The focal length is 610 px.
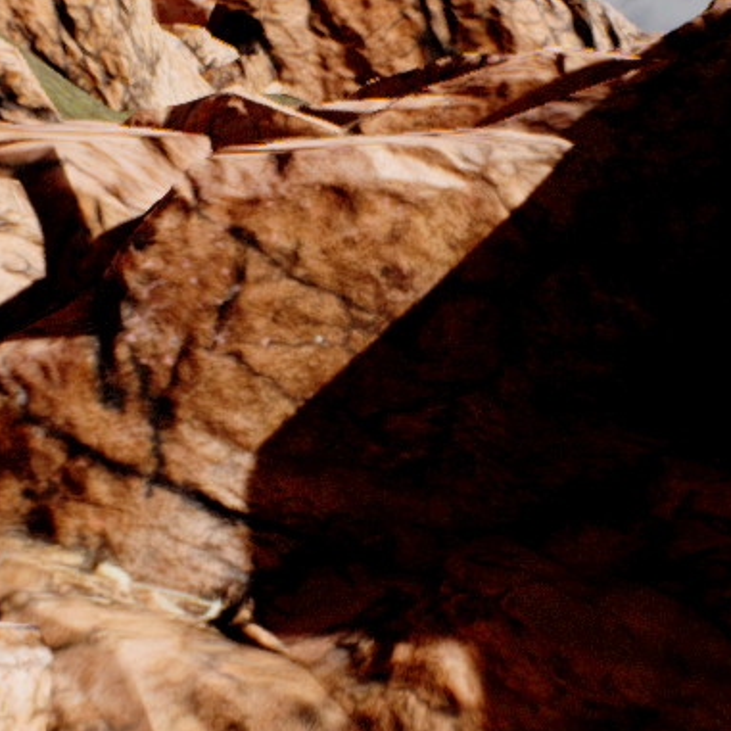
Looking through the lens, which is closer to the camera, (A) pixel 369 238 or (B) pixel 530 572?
(B) pixel 530 572

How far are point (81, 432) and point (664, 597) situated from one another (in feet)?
19.1

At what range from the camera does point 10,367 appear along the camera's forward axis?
643cm

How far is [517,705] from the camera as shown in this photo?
179 inches

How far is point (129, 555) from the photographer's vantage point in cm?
584

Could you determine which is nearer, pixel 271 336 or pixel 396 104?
pixel 271 336

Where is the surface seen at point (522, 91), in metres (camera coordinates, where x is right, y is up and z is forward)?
(3.45, 6.06, 13.65)

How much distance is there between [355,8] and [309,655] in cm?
3409

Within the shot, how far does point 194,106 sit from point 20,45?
6985mm

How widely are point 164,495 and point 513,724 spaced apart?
151 inches

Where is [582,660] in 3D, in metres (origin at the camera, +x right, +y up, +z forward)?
(1.65, -2.26, 4.75)

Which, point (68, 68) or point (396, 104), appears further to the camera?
point (68, 68)

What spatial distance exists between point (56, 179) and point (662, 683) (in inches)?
400

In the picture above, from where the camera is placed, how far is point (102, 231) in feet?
29.6

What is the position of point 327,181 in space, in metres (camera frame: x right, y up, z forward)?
(-0.49, 2.27, 7.57)

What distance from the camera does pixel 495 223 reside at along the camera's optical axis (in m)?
8.35

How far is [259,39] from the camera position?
1202 inches

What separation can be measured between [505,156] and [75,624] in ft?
25.2

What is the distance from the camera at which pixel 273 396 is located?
687 centimetres

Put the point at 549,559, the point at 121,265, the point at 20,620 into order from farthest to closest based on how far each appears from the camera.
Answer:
the point at 121,265, the point at 549,559, the point at 20,620

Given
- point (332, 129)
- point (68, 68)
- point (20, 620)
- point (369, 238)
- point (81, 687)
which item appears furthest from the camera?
point (68, 68)

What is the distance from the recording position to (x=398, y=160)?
7.96 m

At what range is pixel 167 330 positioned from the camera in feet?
21.7
